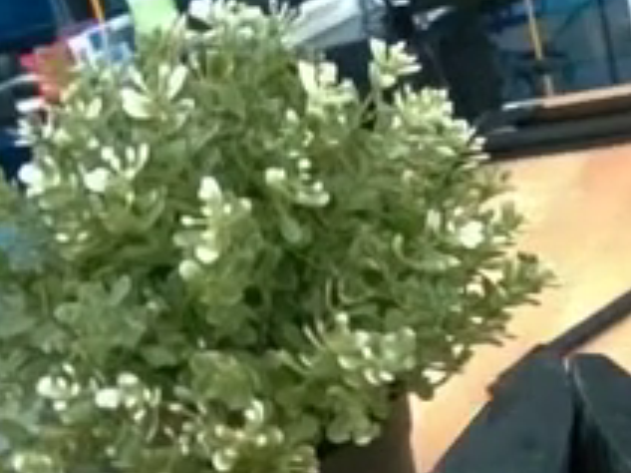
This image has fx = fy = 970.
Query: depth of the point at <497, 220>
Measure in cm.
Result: 31.5 centimeters.
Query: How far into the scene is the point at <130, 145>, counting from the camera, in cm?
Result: 28.1 centimeters.
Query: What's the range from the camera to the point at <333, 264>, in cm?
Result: 29.8 centimeters.
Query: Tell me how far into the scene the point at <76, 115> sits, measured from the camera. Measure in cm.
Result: 28.9 centimeters.
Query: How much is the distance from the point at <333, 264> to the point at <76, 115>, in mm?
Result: 85 millimeters.
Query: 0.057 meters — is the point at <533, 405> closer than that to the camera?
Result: No.
